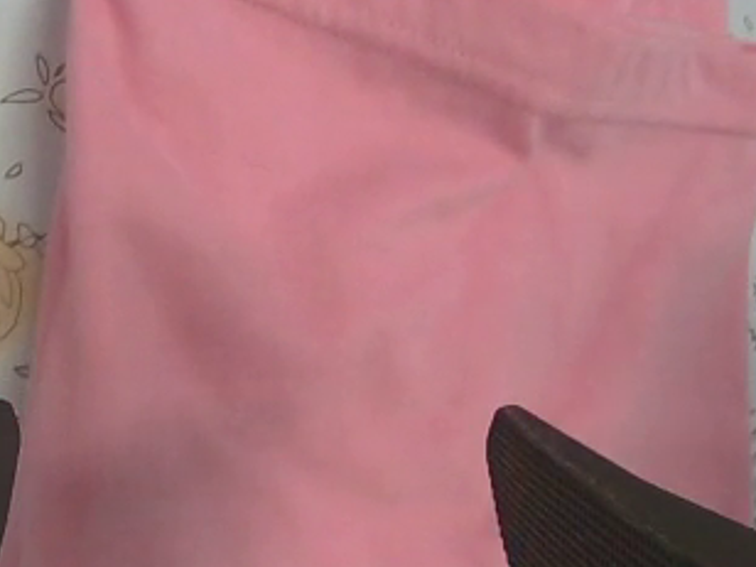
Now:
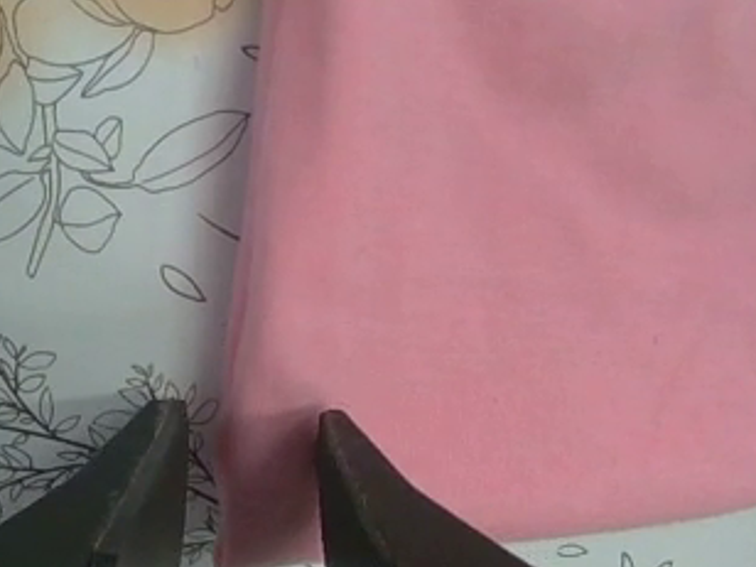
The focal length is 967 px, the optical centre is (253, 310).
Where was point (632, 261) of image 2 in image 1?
[336, 540]
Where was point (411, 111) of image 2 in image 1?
[146, 422]
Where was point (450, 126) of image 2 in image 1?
[179, 433]
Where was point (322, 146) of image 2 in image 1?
[72, 448]
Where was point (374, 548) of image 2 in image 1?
on the gripper
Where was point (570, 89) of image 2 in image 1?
[278, 405]
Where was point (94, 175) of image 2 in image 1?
out of view
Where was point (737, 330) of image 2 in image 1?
out of view
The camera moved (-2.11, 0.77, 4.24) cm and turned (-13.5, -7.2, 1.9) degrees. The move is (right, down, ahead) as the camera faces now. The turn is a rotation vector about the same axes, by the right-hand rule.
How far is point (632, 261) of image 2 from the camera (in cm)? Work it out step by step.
In image 1: (336, 540)
Lens distortion: small
Corrected for the turn = (336, 540) rotated by (13.5, 7.2, -1.9) degrees = (461, 305)
Parallax in x = 461 - 632 = -171 px
Pixels from centre = 461 - 253 = 208 px
Depth = (focal length * move right - pixels from centre * move ahead) / parallax = (967 * (-2.11) - 208 * 4.24) / (-171) = (-2040.37 - 881.92) / (-171) = -2922.29 / (-171) = 17.1 cm
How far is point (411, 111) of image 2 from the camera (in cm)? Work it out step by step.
In image 1: (146, 422)
Lens distortion: small
Corrected for the turn = (146, 422) rotated by (13.5, 7.2, -1.9) degrees = (268, 194)
Parallax in x = 268 - 411 = -143 px
Pixels from centre = 268 - 253 = 15 px
Depth = (focal length * move right - pixels from centre * move ahead) / parallax = (967 * (-2.11) - 15 * 4.24) / (-143) = (-2040.37 - 63.6) / (-143) = -2103.97 / (-143) = 14.7 cm
